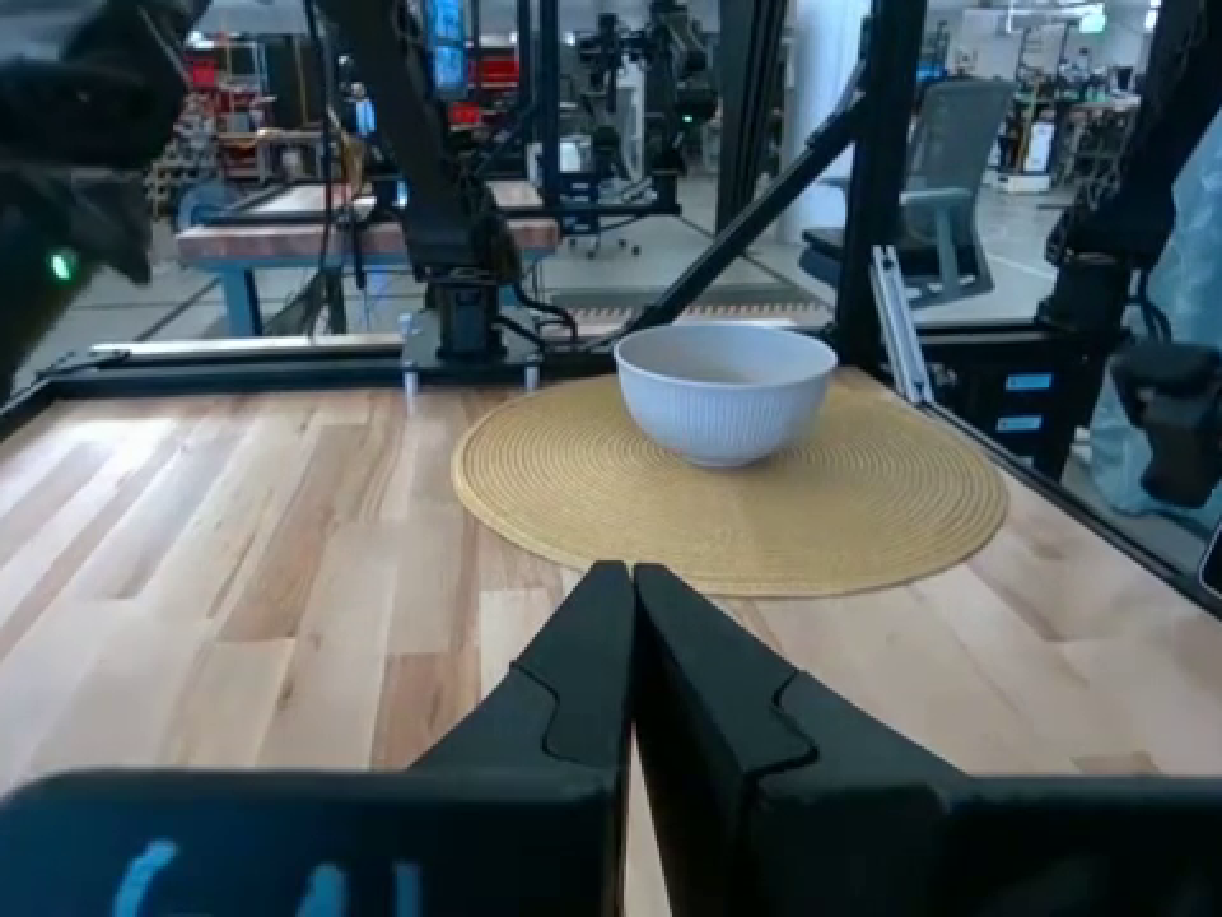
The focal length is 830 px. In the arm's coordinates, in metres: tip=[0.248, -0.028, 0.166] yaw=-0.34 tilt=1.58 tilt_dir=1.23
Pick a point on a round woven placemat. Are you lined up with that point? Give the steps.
Round woven placemat: at (861, 510)
Where the gripper would land if lowered vertically: below the image
Gap right in the image ≈ 0.170 m
Gap up in the image ≈ 0.383 m
Image right, in the arm's axes = (cos(yaw), sin(yaw)) = (cos(-0.34), sin(-0.34)) = (0.943, -0.333)
Image up, in the arm's axes = (-sin(yaw), cos(yaw)) = (0.333, 0.943)
Move = gap right * image right + gap up * image up = 0.170 * (0.943, -0.333) + 0.383 * (0.333, 0.943) = (0.288, 0.305) m
Goal = tip + move = (0.248, -0.028) + (0.288, 0.305) = (0.536, 0.277) m
Length of the move = sqrt(0.288^2 + 0.305^2) = 0.419 m
Lined up (within 0.02 m)? 0.419 >= 0.02, so no
